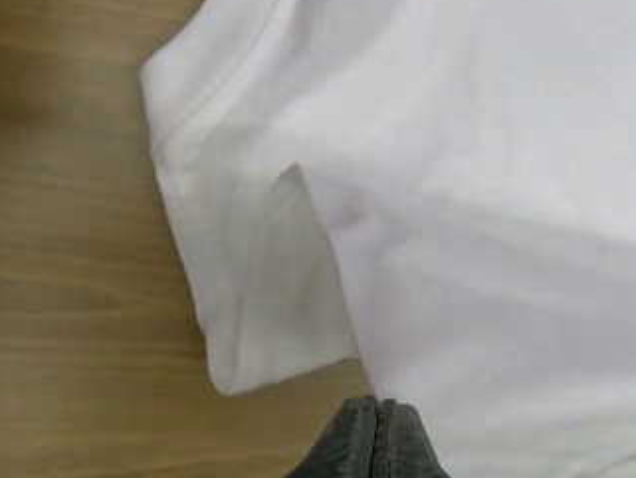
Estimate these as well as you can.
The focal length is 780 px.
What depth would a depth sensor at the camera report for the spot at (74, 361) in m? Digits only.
0.280
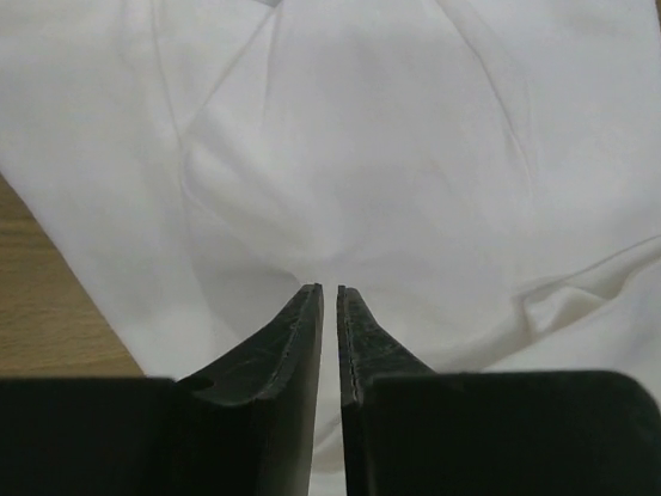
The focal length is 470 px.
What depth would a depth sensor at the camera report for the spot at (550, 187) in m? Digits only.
0.185
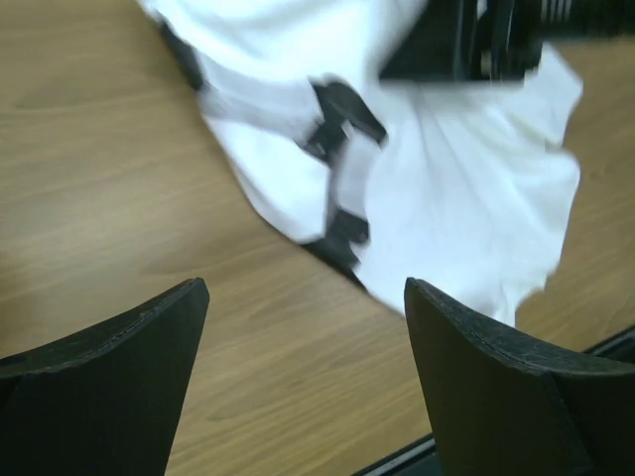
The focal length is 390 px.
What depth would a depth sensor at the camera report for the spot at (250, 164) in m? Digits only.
0.318
